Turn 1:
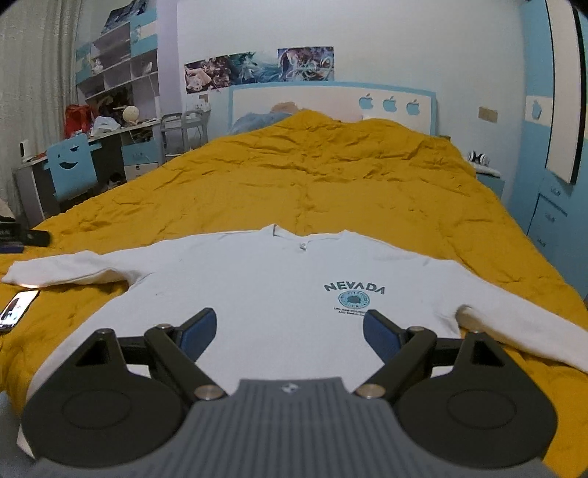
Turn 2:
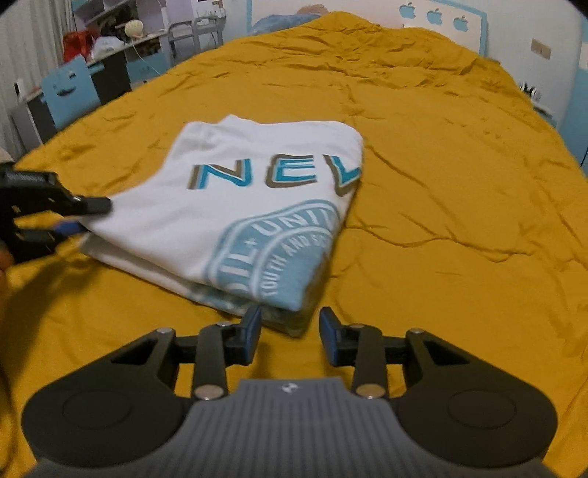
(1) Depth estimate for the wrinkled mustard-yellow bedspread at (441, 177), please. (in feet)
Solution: 1.0 feet
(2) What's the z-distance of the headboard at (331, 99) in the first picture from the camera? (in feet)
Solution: 5.8 feet
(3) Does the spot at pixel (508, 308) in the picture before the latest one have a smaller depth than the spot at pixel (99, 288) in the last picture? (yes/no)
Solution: No
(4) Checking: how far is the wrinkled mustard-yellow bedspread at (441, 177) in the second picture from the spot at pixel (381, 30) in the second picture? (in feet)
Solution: 3.8 feet
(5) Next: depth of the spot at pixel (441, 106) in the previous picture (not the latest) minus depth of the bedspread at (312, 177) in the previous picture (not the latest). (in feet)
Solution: 2.0 feet
